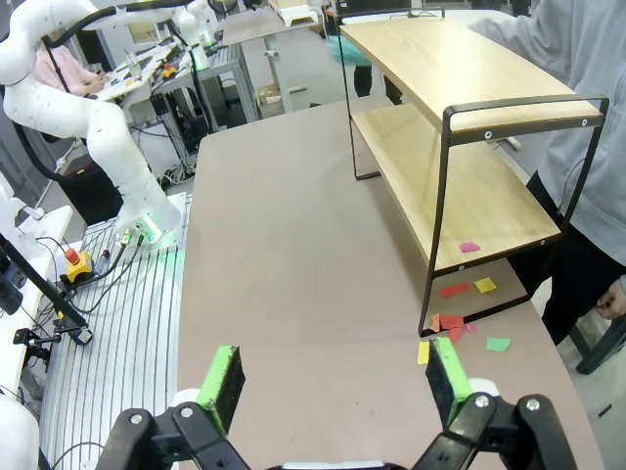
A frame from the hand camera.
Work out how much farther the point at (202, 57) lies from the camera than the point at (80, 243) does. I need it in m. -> Approximately 0.974 m.
